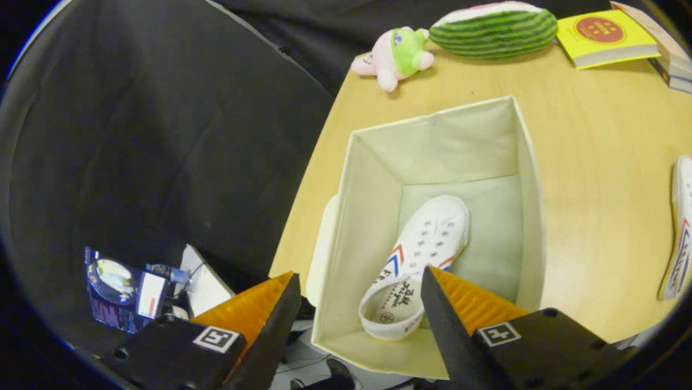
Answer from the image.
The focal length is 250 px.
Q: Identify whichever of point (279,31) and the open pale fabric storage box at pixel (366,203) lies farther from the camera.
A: Point (279,31).
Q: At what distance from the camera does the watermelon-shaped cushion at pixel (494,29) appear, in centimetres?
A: Around 30.4 centimetres.
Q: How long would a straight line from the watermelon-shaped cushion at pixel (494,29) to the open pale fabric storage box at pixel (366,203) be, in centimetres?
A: Around 44.2 centimetres.
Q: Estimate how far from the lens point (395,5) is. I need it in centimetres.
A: Around 52.7 centimetres.
